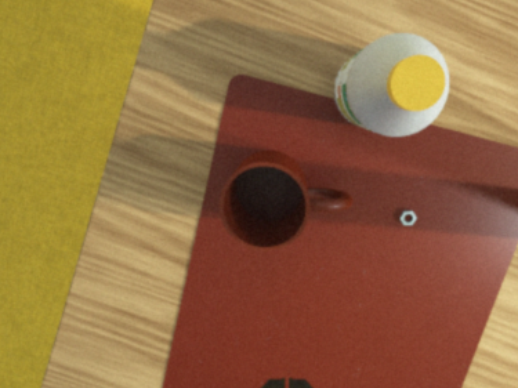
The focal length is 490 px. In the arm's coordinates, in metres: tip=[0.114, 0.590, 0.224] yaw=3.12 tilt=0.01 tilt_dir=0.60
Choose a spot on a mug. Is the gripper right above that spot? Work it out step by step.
Mug: pixel (272, 200)
Spot straight below the gripper: (290, 191)
Offset right in the picture ≈ -0.017 m
Offset up in the picture ≈ -0.009 m
Picture right, in the arm's axes = (cos(yaw), sin(yaw)) = (cos(3.12), sin(3.12)) = (-1.000, 0.022)
Picture up, in the arm's axes = (-sin(yaw), cos(yaw)) = (-0.022, -1.000)
Move = offset right * picture right + offset up * picture up = -0.017 * (-1.000, 0.022) + (-0.009) * (-0.022, -1.000) = (0.017, 0.009) m
Goal = tip + move = (0.114, 0.590) + (0.017, 0.009) = (0.131, 0.599) m
Length of the move = sqrt(0.017^2 + 0.009^2) = 0.019 m
Lined up (within 0.02 m)? 0.019 < 0.02, so yes
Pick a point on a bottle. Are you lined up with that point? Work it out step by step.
Bottle: pixel (404, 84)
Spot straight below the gripper: (290, 191)
Offset right in the picture ≈ 0.062 m
Offset up in the picture ≈ 0.089 m
Picture right, in the arm's axes = (cos(yaw), sin(yaw)) = (cos(3.12), sin(3.12)) = (-1.000, 0.022)
Picture up, in the arm's axes = (-sin(yaw), cos(yaw)) = (-0.022, -1.000)
Move = offset right * picture right + offset up * picture up = 0.062 * (-1.000, 0.022) + 0.089 * (-0.022, -1.000) = (-0.064, -0.088) m
Goal = tip + move = (0.114, 0.590) + (-0.064, -0.088) = (0.050, 0.502) m
Length of the move = sqrt((-0.064)^2 + (-0.088)^2) = 0.109 m
Lined up (within 0.02 m)? 0.109 >= 0.02, so no
